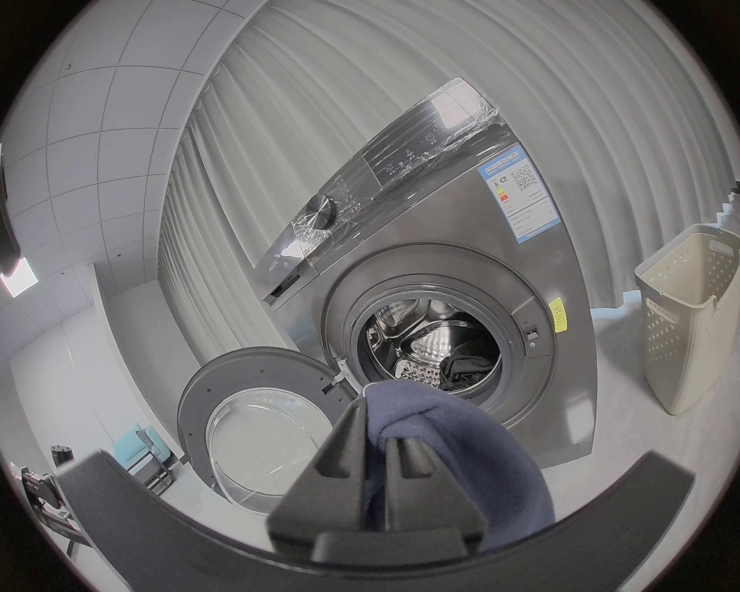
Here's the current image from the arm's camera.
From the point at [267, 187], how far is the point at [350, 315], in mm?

I'd say 1013 millimetres.

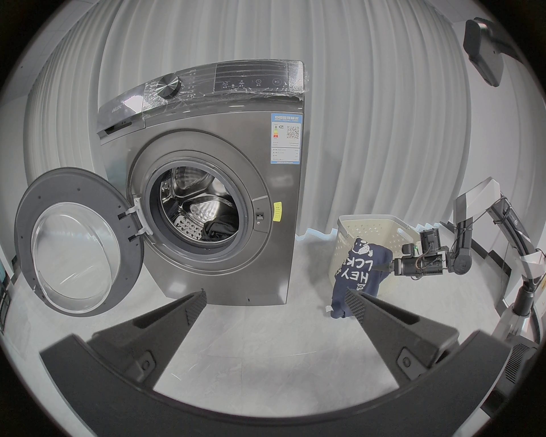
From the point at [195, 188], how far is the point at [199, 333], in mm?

I'd say 639 millimetres.

